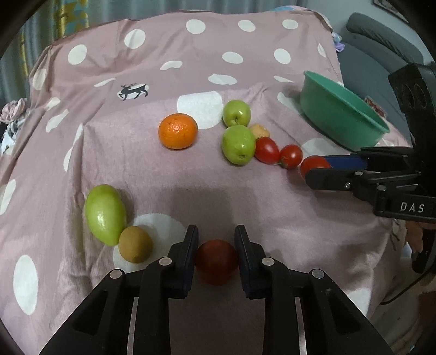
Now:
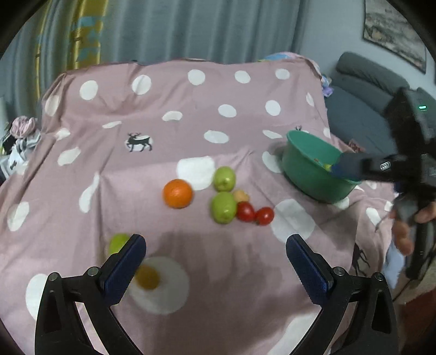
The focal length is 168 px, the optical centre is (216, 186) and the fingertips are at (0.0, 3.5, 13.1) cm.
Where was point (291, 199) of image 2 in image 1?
[319, 138]
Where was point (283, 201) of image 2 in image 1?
[311, 140]
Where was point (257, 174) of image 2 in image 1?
[275, 111]
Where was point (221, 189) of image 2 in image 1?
[234, 124]
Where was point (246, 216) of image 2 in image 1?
[268, 156]
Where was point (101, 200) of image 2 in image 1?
[83, 151]
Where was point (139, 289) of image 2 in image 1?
[127, 261]
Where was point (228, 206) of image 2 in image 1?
[245, 140]
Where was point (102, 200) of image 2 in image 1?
[84, 152]
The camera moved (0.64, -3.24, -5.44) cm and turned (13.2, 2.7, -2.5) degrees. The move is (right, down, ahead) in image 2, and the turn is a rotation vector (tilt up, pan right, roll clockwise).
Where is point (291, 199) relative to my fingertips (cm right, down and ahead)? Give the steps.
In image 1: (319, 138)
Lens distortion: too large to triangulate
Depth by eye ≈ 24.3 cm
Right of the camera ≈ 11.6 cm
Down from the camera ≈ 2.1 cm
From the fingertips = (right, down, depth) - fingertips = (11.6, 2.1, 24.3) - (0.0, 3.5, 13.1) = (11.6, -1.4, 11.2) cm
Between the fingers? no
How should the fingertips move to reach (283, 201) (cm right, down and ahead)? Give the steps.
In image 1: (311, 140)
Lens distortion: too large to triangulate
Depth by eye ≈ 24.6 cm
Right of the camera ≈ 10.5 cm
Down from the camera ≈ 2.4 cm
From the fingertips = (right, down, depth) - fingertips = (10.5, 2.4, 24.6) - (0.0, 3.5, 13.1) = (10.5, -1.1, 11.5) cm
Between the fingers? no
